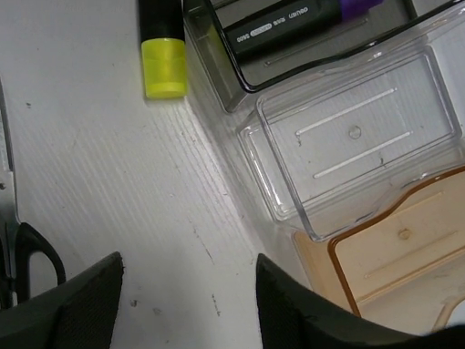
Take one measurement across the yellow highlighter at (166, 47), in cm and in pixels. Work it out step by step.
True size ≈ 2.7 cm
Endpoints: (141, 49), (185, 46)
Apparent size = √((185 − 141)² + (49 − 46)²) = 44 px
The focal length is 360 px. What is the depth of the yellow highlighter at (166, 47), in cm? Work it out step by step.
Distance = focal length × true size ÷ apparent size = 360 × 2.7 ÷ 44 = 22.1 cm
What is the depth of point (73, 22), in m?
0.22
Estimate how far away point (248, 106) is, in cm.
23.8
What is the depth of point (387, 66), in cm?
24.6
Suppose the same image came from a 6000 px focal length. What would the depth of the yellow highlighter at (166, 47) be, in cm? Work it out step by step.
Distance = focal length × true size ÷ apparent size = 6000 × 2.7 ÷ 44 = 368.2 cm
